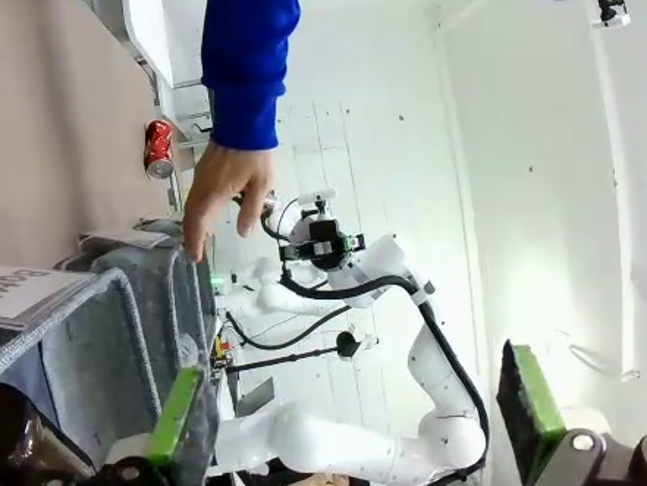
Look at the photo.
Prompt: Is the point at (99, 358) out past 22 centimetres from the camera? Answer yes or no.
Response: yes

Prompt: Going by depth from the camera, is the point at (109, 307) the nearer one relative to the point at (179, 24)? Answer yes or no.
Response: yes

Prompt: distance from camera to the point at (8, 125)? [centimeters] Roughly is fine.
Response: 38

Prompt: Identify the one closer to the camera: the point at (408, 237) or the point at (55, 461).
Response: point at (55, 461)

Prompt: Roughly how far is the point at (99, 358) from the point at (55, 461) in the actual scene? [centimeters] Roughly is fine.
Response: 16

